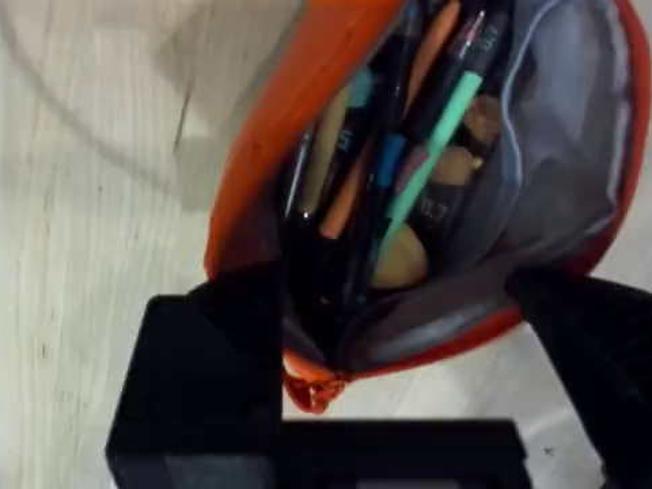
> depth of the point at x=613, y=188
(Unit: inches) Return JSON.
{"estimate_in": 7.5}
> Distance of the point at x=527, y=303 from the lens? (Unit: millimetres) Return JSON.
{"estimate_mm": 195}
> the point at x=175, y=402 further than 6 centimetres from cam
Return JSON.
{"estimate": true}
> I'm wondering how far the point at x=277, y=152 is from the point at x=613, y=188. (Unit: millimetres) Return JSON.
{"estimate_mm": 123}
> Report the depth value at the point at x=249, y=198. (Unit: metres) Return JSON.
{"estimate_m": 0.172}
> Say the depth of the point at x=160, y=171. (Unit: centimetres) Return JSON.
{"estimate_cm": 24.9}
